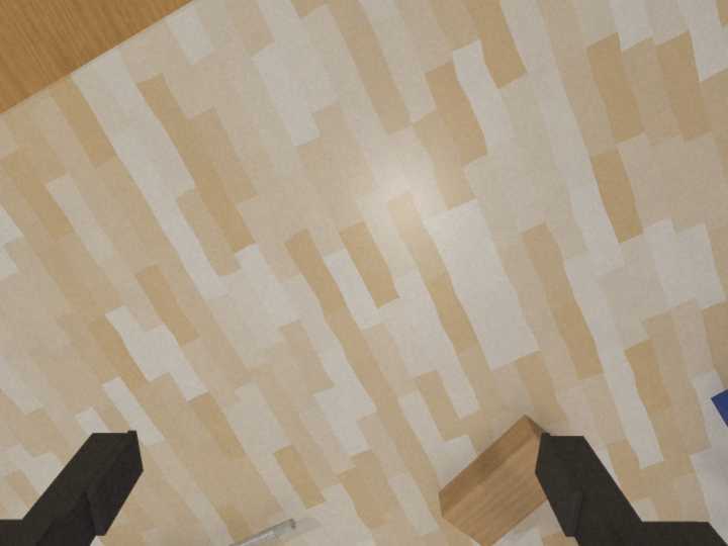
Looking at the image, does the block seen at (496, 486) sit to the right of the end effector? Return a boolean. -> True
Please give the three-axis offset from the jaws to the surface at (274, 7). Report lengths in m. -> left 0.026, up 0.108 and forward 0.109
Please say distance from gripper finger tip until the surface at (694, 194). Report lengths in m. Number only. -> 0.174
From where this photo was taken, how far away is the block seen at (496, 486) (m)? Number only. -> 0.210
